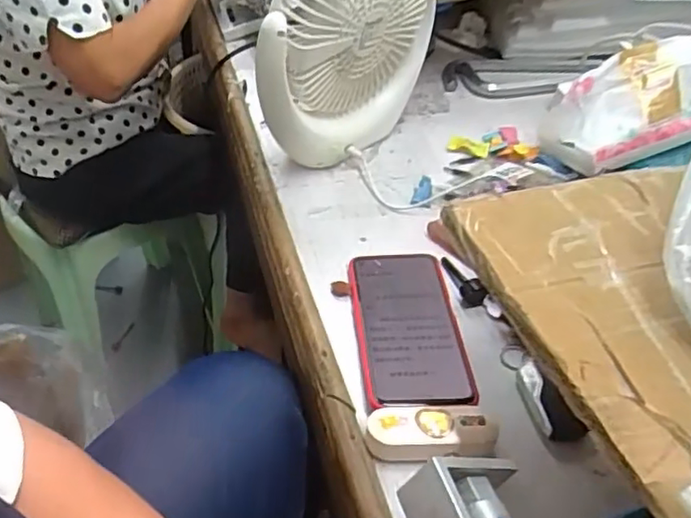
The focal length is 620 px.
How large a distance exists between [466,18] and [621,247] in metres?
0.558

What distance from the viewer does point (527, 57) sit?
82.7 cm

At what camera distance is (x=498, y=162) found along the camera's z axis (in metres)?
0.677

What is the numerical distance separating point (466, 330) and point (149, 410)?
27.1 centimetres

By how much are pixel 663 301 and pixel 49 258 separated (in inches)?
38.02

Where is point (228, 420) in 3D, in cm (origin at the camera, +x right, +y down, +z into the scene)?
(-9.4, 13.0, 48.1)

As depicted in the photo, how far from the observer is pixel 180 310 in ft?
5.131

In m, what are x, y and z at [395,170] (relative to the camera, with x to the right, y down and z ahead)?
(0.048, -0.089, 0.676)

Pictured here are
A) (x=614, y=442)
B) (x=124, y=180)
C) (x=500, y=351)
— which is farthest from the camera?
(x=124, y=180)

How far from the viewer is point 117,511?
31.3cm

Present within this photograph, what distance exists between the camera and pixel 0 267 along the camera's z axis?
1376mm

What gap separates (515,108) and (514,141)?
78 mm

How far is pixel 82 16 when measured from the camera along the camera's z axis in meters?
0.691

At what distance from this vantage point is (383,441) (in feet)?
1.340

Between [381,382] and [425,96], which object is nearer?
[381,382]

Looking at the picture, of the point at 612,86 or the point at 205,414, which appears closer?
the point at 205,414

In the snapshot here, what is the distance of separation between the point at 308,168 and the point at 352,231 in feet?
0.353

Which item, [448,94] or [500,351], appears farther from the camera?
[448,94]

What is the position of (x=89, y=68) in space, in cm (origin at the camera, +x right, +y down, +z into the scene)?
(-30.6, -22.6, 72.6)

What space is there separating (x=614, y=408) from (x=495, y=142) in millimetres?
434

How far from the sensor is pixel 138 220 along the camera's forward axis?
38.43 inches

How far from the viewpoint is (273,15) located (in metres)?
0.545

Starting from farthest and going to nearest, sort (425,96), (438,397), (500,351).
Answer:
(425,96) → (500,351) → (438,397)
